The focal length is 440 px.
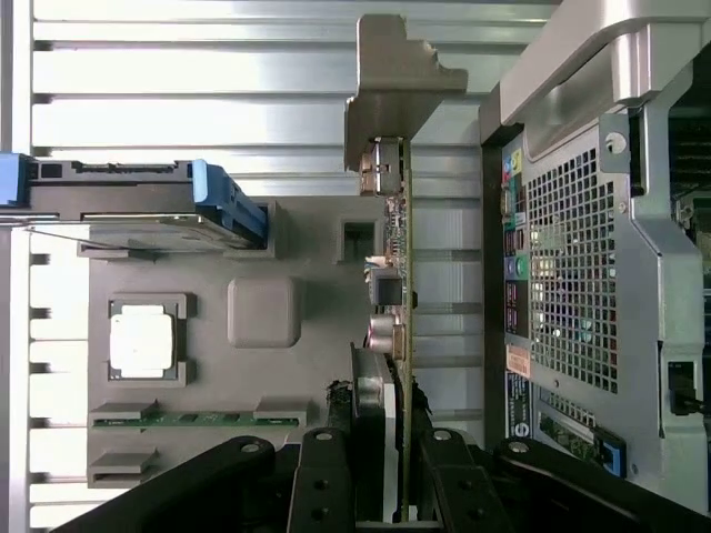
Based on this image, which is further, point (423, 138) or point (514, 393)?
point (423, 138)

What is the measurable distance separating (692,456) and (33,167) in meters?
0.271

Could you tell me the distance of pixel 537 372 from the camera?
0.855 ft

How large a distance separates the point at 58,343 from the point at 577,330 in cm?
34.5

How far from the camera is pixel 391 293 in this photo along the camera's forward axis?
13.9cm

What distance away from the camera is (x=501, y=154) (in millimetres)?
312

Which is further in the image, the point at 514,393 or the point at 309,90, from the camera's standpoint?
the point at 309,90

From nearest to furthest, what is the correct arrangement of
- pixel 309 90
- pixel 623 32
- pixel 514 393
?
pixel 623 32
pixel 514 393
pixel 309 90

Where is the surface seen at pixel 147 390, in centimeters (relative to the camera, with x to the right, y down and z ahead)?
(-14.8, 8.5, 31.0)

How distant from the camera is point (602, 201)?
197mm

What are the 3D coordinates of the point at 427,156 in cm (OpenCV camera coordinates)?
(5.5, -8.7, 32.9)

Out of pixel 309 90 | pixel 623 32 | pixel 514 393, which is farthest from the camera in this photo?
pixel 309 90

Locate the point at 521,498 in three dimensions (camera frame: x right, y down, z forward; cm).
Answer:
(3.7, 5.0, 9.5)

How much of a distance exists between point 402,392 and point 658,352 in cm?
10.4

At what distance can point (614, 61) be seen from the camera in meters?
0.175

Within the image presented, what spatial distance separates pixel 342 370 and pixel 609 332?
0.181m

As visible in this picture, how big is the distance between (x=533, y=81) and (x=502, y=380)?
7.68 inches

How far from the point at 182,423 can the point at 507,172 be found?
0.280 metres

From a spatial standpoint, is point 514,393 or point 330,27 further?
point 330,27

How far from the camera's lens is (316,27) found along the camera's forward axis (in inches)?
13.00

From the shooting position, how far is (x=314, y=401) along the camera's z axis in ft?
1.037

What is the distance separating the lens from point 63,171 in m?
0.169

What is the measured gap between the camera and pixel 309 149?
32.8 cm
